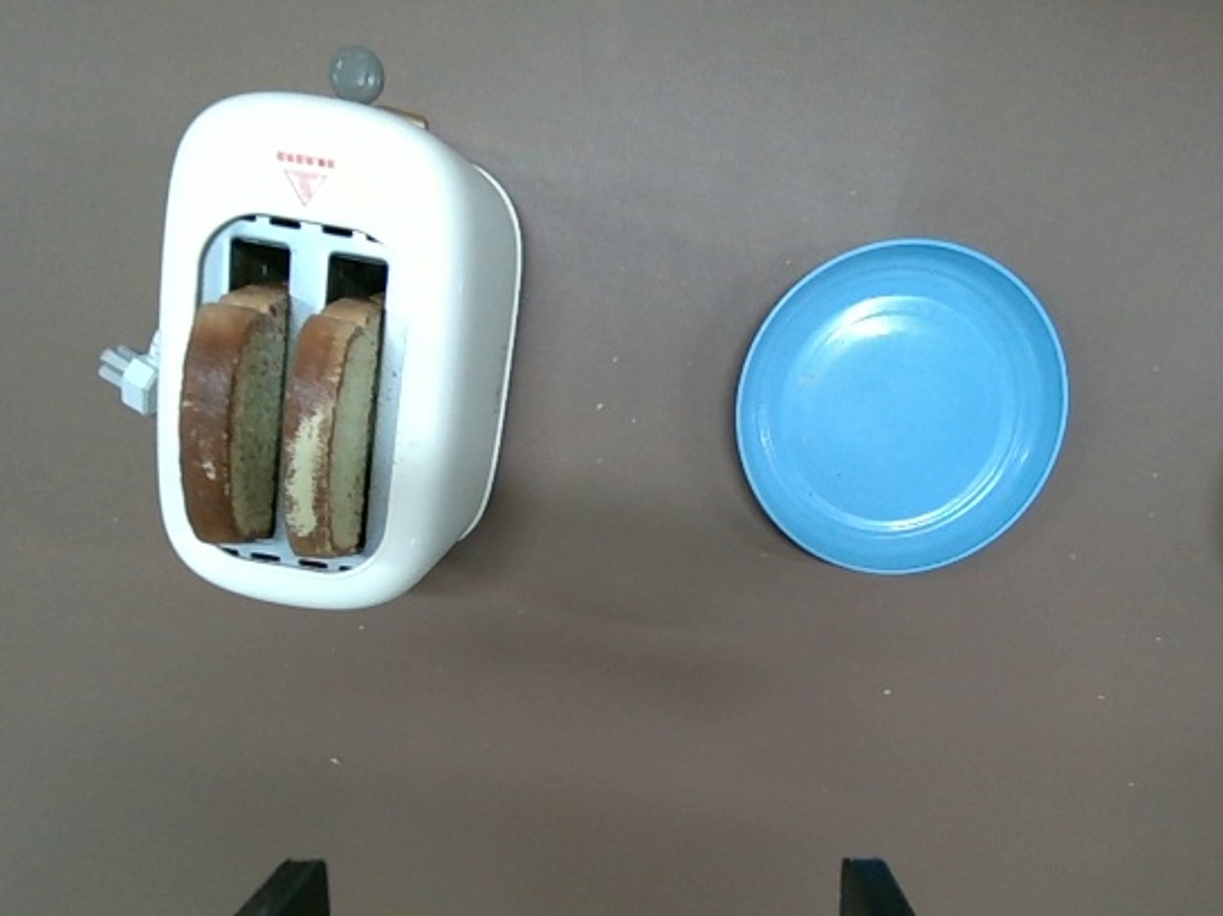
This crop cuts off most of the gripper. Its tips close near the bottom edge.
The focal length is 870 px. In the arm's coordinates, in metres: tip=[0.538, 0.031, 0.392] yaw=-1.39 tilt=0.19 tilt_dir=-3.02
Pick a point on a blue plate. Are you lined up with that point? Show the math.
Blue plate: at (900, 409)
Going straight down, the gripper lands at: (632, 471)
Error right in the picture ≈ 0.165 m
Error up in the picture ≈ 0.037 m
Picture right, in the arm's axes = (cos(yaw), sin(yaw)) = (cos(-1.39), sin(-1.39)) = (0.180, -0.984)
Picture up, in the arm's axes = (-sin(yaw), cos(yaw)) = (0.984, 0.180)
Move = error right × picture right + error up × picture up = 0.165 × (0.180, -0.984) + 0.037 × (0.984, 0.180) = (0.066, -0.156) m
Target = tip + move = (0.538, 0.031) + (0.066, -0.156) = (0.604, -0.125) m
Distance to move = √(0.066² + (-0.156)²) = 0.169 m
Lined up (within 0.02 m)? 0.169 ≥ 0.02, so no
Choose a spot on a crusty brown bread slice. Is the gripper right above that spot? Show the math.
Crusty brown bread slice: at (234, 369)
Going straight down, the gripper lands at: (632, 471)
Error right in the picture ≈ -0.145 m
Error up in the picture ≈ 0.082 m
Picture right, in the arm's axes = (cos(yaw), sin(yaw)) = (cos(-1.39), sin(-1.39)) = (0.180, -0.984)
Picture up, in the arm's axes = (-sin(yaw), cos(yaw)) = (0.984, 0.180)
Move = error right × picture right + error up × picture up = -0.145 × (0.180, -0.984) + 0.082 × (0.984, 0.180) = (0.055, 0.157) m
Target = tip + move = (0.538, 0.031) + (0.055, 0.157) = (0.593, 0.188) m
Distance to move = √(0.055² + 0.157²) = 0.166 m
Lined up (within 0.02 m)? 0.166 ≥ 0.02, so no
